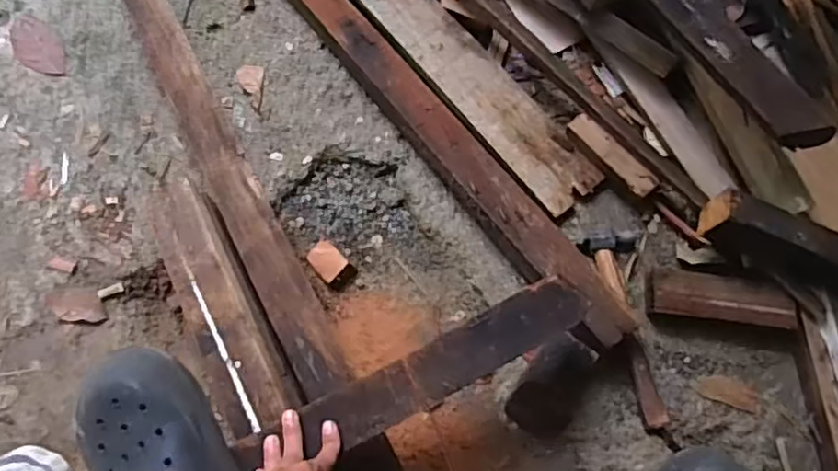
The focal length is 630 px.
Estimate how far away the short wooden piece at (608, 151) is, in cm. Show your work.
Endpoints: (571, 120), (650, 193)
Actual size ≈ 15.0 cm
Size in pixels = √((650 − 571)² + (193 − 120)²) = 108 px
Distance = focal length × actual size / size in pixels = 630 × 15.0 / 108 = 87.5 cm
